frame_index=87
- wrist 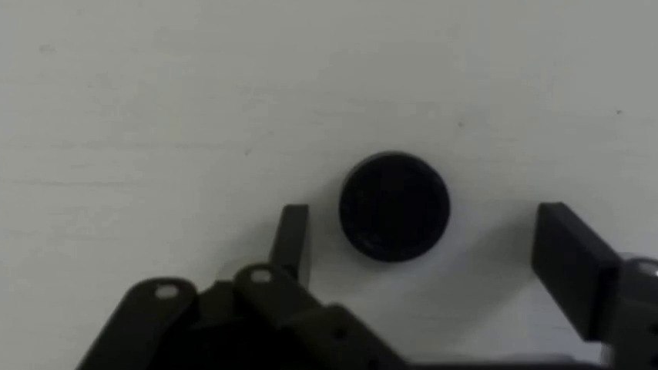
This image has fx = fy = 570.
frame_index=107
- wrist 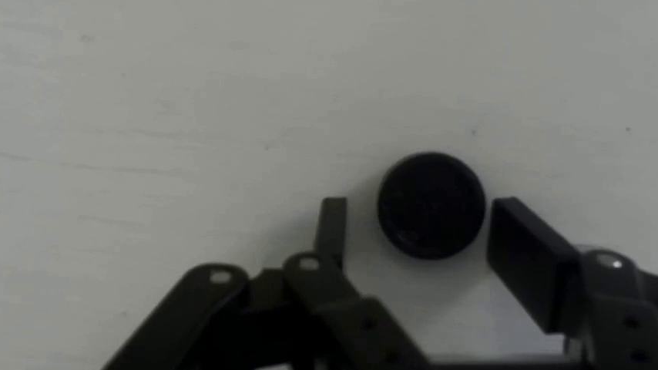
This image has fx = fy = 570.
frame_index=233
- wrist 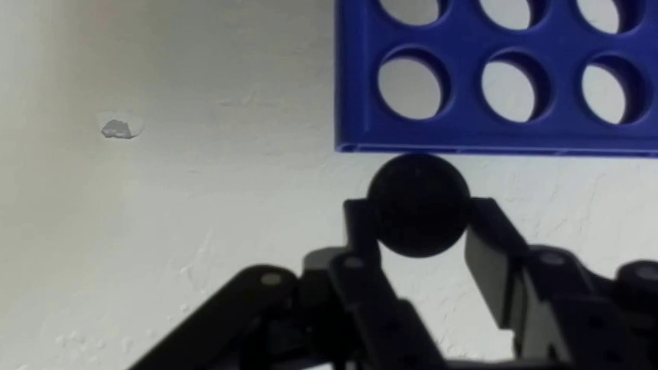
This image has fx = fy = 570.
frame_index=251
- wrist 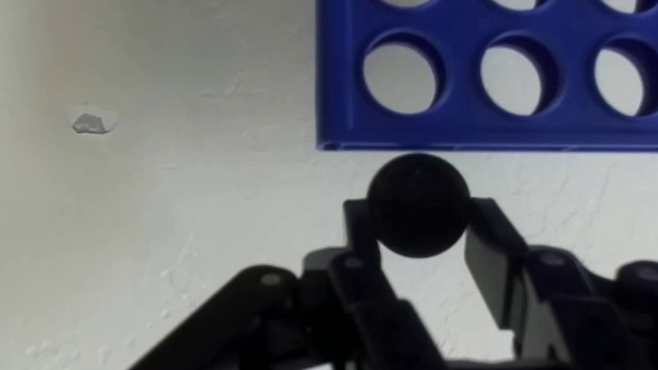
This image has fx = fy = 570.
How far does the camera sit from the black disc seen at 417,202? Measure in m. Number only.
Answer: 0.167
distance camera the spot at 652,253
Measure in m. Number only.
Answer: 0.333
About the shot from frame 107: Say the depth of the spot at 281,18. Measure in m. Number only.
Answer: 0.164
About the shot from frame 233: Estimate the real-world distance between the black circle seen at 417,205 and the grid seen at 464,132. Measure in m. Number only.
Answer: 0.031
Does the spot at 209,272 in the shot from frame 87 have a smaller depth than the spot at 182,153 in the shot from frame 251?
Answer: yes
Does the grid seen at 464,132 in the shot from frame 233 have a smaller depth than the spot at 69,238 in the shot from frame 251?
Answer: yes
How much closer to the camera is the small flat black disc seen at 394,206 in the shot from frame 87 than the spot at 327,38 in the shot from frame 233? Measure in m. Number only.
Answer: 0.122
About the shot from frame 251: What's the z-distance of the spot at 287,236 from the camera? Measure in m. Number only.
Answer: 0.256
